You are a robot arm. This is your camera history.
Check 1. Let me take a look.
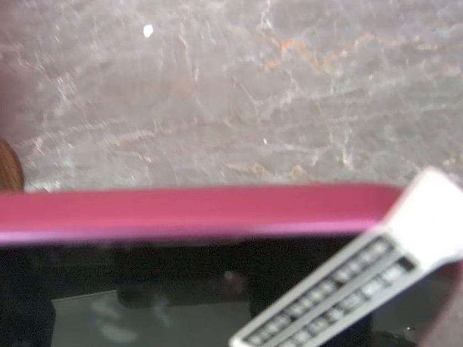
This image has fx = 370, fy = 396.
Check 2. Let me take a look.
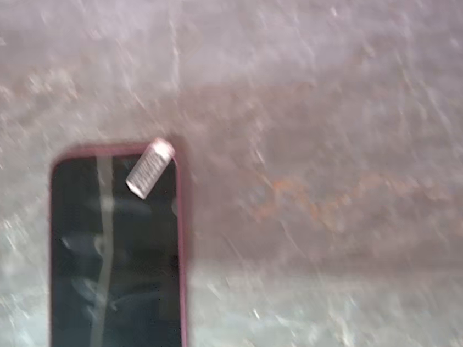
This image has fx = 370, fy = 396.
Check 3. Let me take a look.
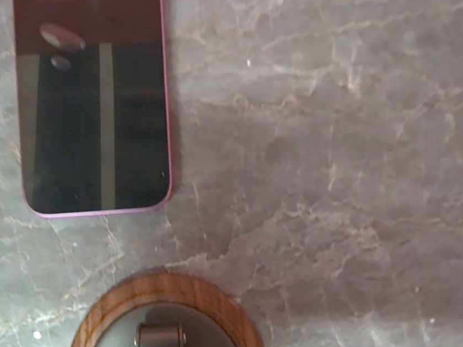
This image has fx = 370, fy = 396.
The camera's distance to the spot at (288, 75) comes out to 19 centimeters.
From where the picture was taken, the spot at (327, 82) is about 19 centimeters away.
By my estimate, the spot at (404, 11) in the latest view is 20 centimeters from the camera.
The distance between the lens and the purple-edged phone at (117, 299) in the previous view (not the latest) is 18 centimeters.
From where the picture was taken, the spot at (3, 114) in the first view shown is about 24 centimeters away.
